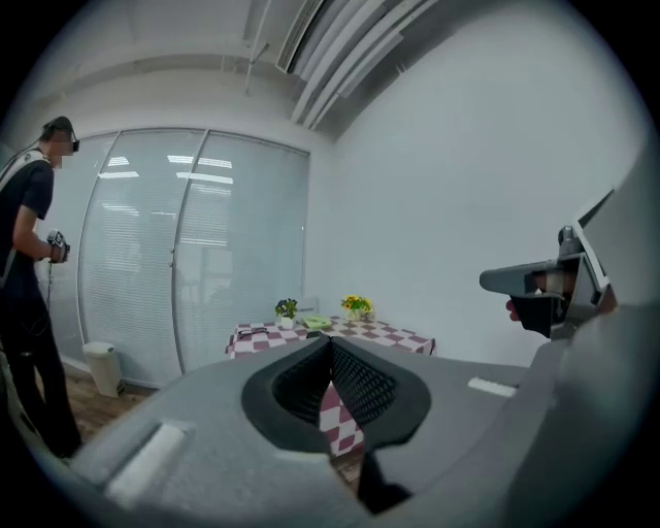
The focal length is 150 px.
Camera distance of point [357, 256] in cm? Round it. Format: JSON
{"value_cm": 113}
Camera distance of point [314, 200] in cm? Round it. Format: JSON
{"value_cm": 146}
Camera distance of point [276, 208] in cm? Round it. Format: JSON
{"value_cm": 130}
Camera distance of point [439, 314] in cm? Round it. Format: JSON
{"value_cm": 60}
Camera distance of point [244, 295] in cm? Round it. Format: JSON
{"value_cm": 113}
